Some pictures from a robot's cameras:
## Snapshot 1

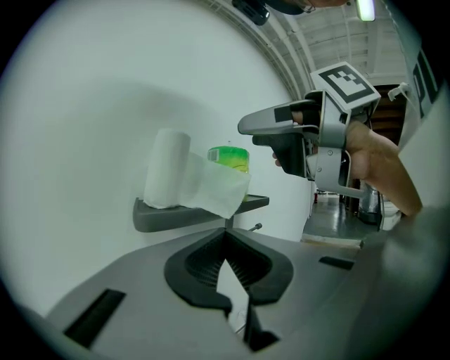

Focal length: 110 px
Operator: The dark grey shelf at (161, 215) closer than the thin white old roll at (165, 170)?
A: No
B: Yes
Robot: B: Yes
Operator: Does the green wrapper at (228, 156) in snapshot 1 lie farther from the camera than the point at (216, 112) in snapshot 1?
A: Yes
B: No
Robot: B: No
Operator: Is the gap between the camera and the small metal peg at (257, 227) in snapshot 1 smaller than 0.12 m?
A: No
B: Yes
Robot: A: No
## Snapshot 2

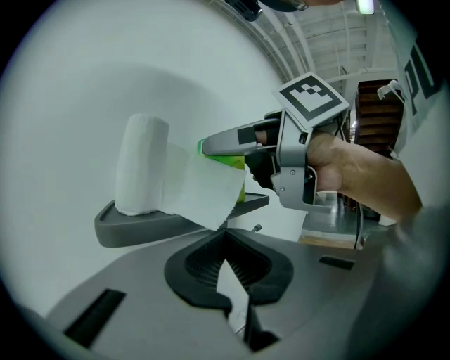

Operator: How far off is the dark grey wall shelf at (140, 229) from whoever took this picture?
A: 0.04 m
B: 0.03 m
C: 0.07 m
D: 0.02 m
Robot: C: 0.07 m
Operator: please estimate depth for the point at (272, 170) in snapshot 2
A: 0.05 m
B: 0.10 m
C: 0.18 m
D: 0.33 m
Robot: C: 0.18 m
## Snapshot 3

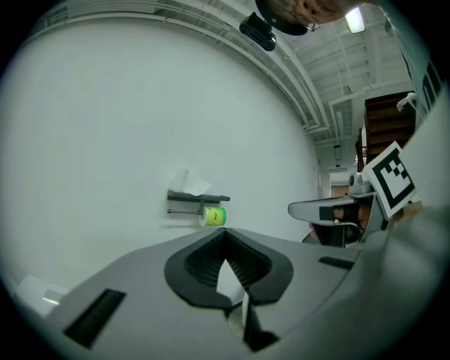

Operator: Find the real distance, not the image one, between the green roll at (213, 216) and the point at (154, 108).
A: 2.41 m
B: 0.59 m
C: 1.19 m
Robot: B: 0.59 m
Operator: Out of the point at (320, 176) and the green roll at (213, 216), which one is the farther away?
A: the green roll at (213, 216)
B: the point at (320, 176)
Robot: B: the point at (320, 176)
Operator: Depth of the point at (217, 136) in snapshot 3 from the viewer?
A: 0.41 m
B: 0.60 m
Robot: B: 0.60 m
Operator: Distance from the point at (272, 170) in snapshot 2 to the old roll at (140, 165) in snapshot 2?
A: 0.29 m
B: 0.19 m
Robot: B: 0.19 m
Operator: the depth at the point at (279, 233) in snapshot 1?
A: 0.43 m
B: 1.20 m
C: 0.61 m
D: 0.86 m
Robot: C: 0.61 m
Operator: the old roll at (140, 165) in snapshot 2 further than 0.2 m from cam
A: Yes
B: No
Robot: B: No
